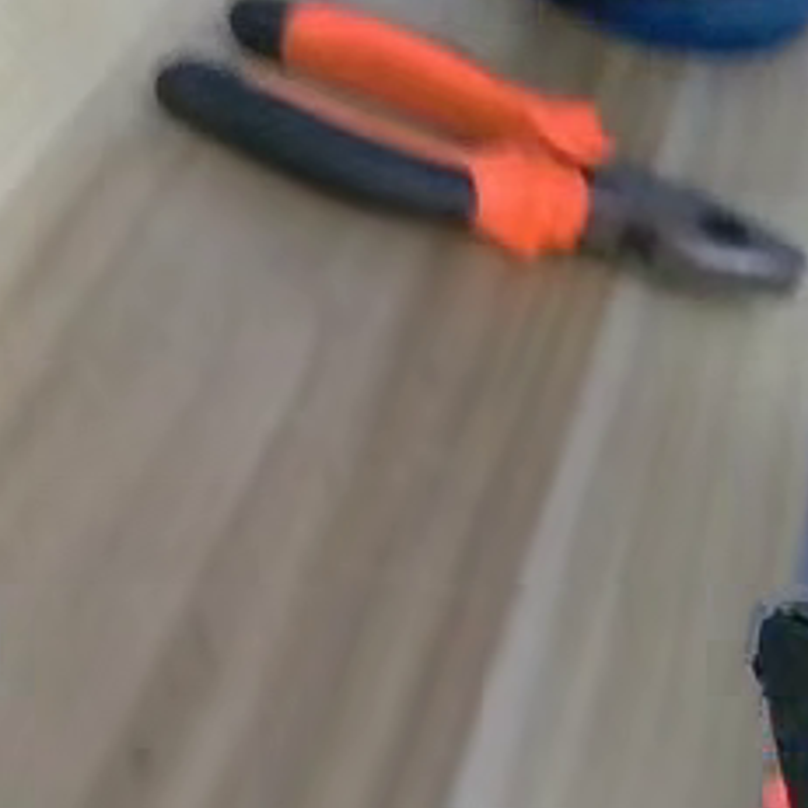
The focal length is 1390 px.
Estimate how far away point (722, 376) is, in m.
0.319
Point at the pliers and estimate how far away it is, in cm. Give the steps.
Location: (519, 169)
Edge pixels: (273, 72), (796, 281)
Size in pixels = √((796 - 273)² + (281 - 72)²) = 563 px
True size ≈ 14.1 cm
Depth = focal length × true size / size in pixels = 1390 × 14.1 / 563 = 34.8 cm
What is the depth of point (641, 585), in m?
0.278
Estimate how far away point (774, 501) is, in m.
0.298
